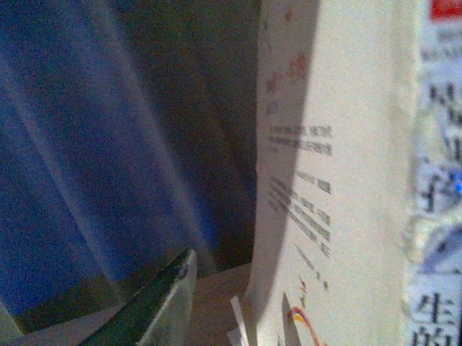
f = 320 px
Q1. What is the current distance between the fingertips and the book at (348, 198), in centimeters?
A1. 4

